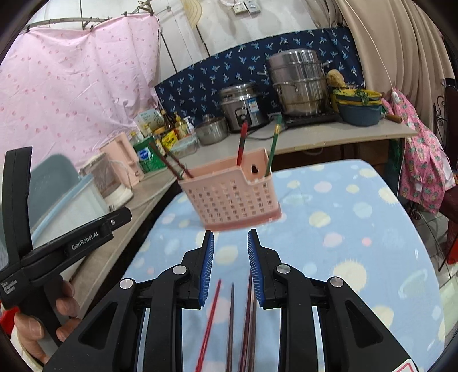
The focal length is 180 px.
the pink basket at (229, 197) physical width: 17.7 cm
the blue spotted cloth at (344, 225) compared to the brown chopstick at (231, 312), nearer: the brown chopstick
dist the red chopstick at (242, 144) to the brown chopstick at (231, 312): 28.0 cm
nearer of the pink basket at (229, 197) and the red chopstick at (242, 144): the red chopstick
